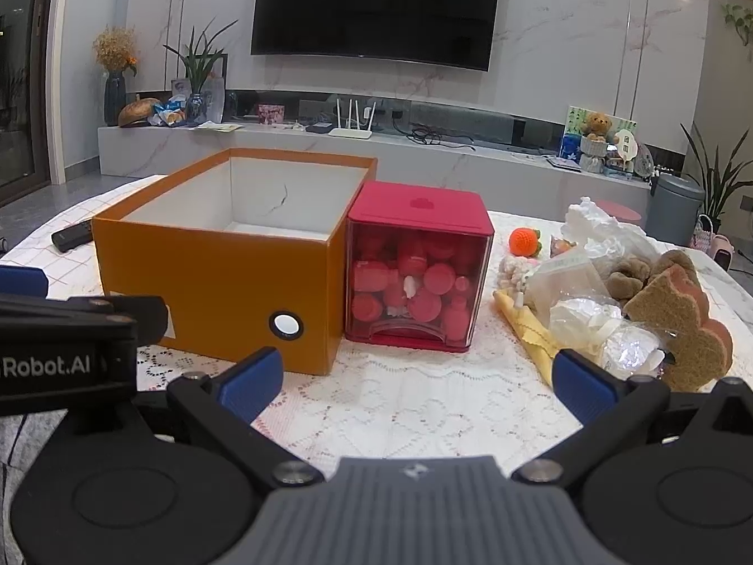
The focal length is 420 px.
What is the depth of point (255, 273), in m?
0.272
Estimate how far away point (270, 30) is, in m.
1.731
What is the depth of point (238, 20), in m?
1.798
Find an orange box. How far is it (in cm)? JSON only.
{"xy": [237, 239], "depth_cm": 26.1}
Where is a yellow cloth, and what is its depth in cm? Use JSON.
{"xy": [535, 337], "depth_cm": 38.1}
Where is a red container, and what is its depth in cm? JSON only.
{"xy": [418, 244], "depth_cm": 32.5}
